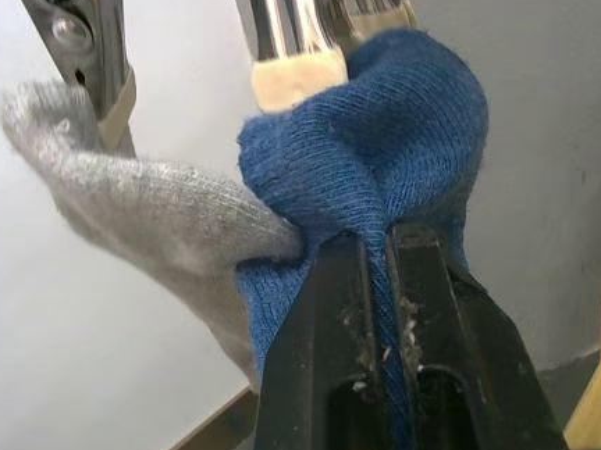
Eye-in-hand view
For the knitted blue sock at (372, 160) versus the surface at (333, 336), closer to the camera is the surface at (333, 336).
The distance separating the surface at (233, 195) and the knitted blue sock at (372, 160) is roughly 2.7 cm.
As the crow flies, the surface at (305, 199) to the surface at (253, 275) is 1.8 cm.
Going straight from the surface at (341, 211) to the surface at (333, 336) covers 3.2 cm.
The surface at (253, 275) has a depth from the camera of 10.5 cm.
The distance between the lens and the surface at (329, 165) is 9.8 cm.
The picture puts the surface at (233, 195) at a depth of 9.6 cm.
